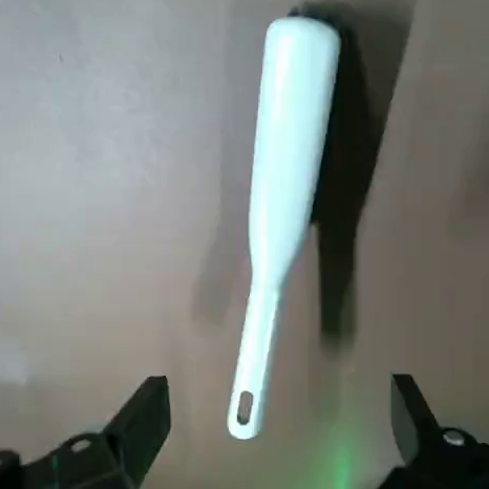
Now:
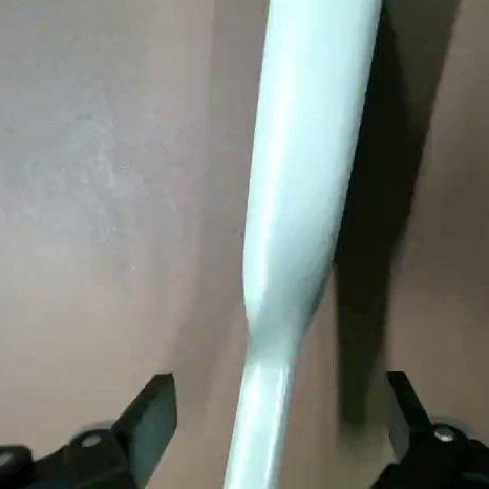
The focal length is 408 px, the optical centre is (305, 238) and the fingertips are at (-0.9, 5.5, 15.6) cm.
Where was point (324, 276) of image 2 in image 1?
[302, 243]
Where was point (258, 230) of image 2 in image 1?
[257, 216]
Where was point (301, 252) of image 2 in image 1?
[284, 236]
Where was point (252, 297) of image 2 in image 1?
[255, 253]
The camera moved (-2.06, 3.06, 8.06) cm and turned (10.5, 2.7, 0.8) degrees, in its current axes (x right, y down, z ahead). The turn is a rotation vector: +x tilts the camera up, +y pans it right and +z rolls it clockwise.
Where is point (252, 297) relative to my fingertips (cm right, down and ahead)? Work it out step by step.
Match in image 1: (255, 253)
Lens distortion: small
Corrected for the turn = (255, 253) rotated by (-10.5, -2.7, -0.8) degrees = (235, 330)
Shift in y = 330 - 297 = 33 px
Pixels from centre = 330 - 238 = 92 px
Depth = (focal length · move down - pixels from centre · move ahead) / shift = (408 · 3.06 - 92 · 8.06) / 33 = (1248.48 - 741.52) / 33 = 506.96 / 33 = 15.4 cm
Right of the camera = (x - centre x) · depth / focal length = (252 - 305) · 15.4 / 408 = -2.0 cm
Down from the camera = (y - centre y) · depth / focal length = (297 - 238) · 15.4 / 408 = 2.2 cm
From the fingertips = (right, down, depth) - fingertips = (-2.0, 2.2, 15.4) - (-0.9, 5.5, 15.6) = (-1.1, -3.3, -0.2) cm
Between the fingers? no
